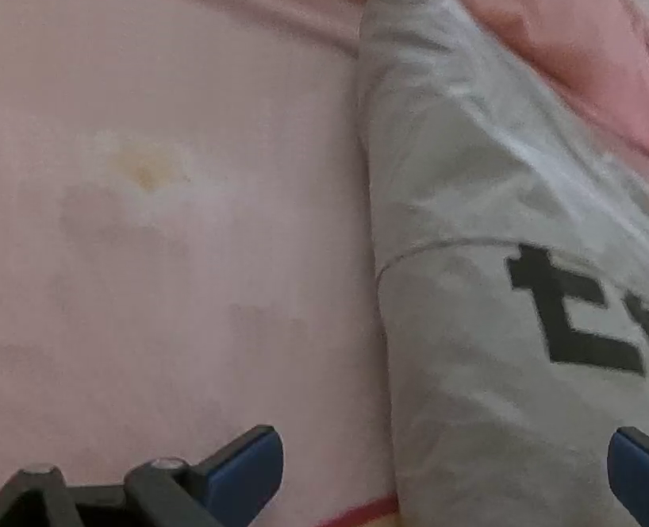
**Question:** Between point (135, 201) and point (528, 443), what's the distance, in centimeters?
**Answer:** 15.1 centimeters

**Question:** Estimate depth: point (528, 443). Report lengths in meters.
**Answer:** 0.155 meters

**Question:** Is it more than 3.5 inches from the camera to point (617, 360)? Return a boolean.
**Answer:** true

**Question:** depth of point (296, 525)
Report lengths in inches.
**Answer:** 6.2 inches

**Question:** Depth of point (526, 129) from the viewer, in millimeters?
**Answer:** 272 millimeters

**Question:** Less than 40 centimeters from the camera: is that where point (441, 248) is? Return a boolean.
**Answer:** true

